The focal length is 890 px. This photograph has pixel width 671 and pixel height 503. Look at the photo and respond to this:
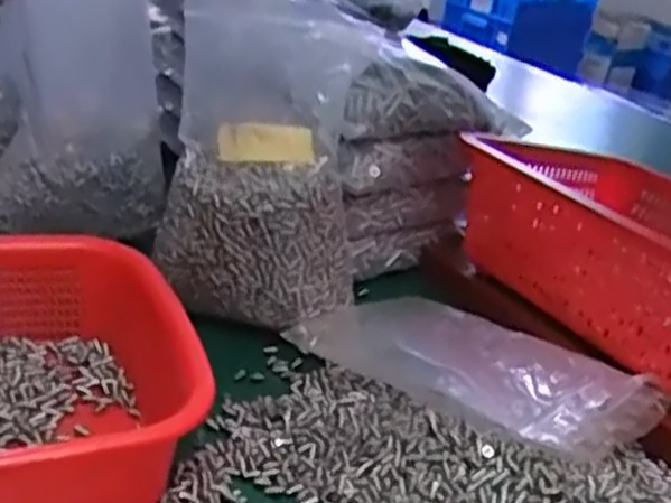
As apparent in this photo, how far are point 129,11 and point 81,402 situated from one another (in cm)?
35.9

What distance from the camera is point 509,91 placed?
6.701 feet

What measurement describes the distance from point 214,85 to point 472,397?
29.0 cm

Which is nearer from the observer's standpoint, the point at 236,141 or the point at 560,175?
the point at 236,141

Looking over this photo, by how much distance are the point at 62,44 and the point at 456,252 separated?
1.219 ft

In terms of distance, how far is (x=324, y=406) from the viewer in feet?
1.77

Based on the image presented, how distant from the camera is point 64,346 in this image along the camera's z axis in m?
0.54

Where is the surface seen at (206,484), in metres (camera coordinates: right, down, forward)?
(-0.069, 0.124, 0.466)

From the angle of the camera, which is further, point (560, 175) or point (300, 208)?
point (560, 175)

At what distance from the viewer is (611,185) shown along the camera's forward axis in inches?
31.72

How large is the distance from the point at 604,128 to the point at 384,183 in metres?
1.62

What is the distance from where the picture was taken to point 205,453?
49.0 centimetres

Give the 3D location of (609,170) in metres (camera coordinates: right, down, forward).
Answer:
(0.243, -0.071, 0.807)

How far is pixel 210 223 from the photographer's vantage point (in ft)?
1.87

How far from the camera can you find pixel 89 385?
0.52 meters

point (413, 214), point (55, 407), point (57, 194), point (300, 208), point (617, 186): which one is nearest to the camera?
point (55, 407)

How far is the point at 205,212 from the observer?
568mm

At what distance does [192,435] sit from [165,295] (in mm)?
98

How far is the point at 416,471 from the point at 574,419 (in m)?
0.09

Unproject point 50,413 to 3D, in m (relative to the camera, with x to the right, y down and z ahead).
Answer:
(-0.161, 0.092, 0.490)

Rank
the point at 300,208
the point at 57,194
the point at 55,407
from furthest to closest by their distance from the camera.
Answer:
the point at 57,194 → the point at 300,208 → the point at 55,407

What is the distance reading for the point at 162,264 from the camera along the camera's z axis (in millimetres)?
603
